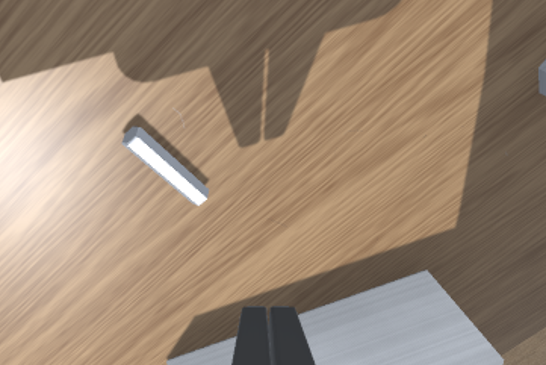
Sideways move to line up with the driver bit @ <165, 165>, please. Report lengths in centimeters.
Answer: Left by 2.8 centimeters
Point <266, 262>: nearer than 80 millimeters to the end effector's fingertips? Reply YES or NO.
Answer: YES
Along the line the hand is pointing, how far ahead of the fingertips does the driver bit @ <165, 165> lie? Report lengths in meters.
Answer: Roughly 0.034 meters
